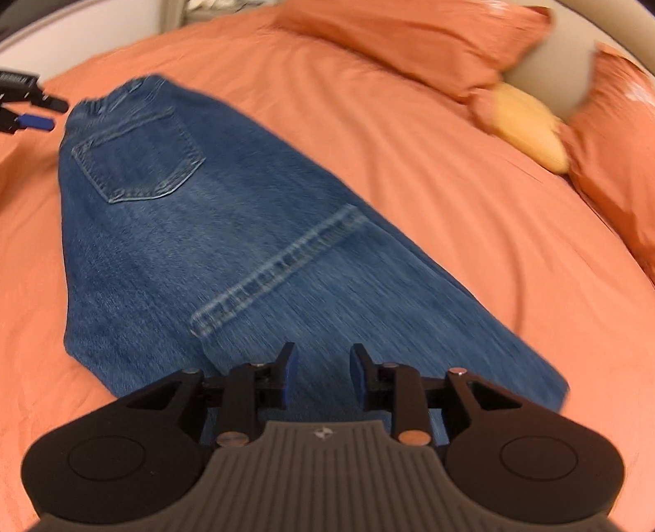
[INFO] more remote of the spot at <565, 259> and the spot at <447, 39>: The spot at <447, 39>.
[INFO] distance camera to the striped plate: No striped plate in this image.
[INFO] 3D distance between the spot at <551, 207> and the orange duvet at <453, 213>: 236 mm.
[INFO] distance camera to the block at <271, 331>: No block in view.
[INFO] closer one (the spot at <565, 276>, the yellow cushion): The spot at <565, 276>.
